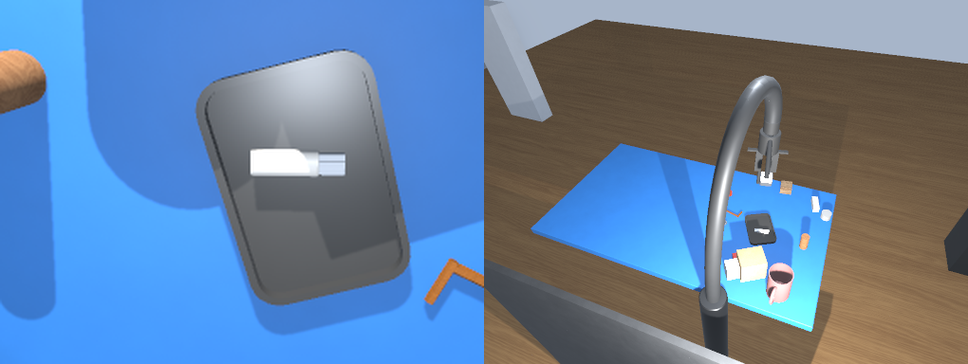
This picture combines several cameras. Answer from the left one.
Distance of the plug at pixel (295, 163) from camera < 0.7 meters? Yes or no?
yes
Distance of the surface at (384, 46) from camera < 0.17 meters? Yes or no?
no
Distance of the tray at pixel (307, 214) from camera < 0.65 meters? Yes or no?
yes
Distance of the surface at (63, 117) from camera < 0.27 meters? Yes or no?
no
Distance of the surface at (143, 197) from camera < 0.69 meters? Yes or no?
yes
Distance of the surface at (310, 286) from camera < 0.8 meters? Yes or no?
yes
